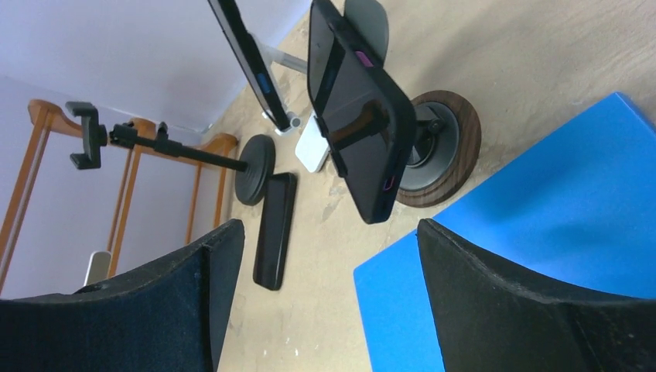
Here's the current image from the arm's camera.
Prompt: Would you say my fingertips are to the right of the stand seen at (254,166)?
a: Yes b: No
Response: a

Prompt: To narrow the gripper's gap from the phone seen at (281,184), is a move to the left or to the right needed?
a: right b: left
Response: b

